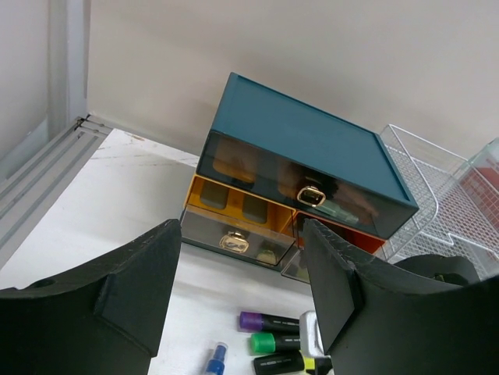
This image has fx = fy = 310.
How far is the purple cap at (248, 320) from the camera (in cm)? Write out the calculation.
Real size ≈ 3.5 cm
Edge pixels: (240, 320), (262, 322)
Apparent size = sqrt((262 - 240)^2 + (322 - 320)^2) = 22 px
Distance = focal length * real size / apparent size = 310 * 3.5 / 22 = 49.3 cm
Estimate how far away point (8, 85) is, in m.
0.531
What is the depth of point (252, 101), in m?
0.505
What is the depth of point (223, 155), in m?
0.413
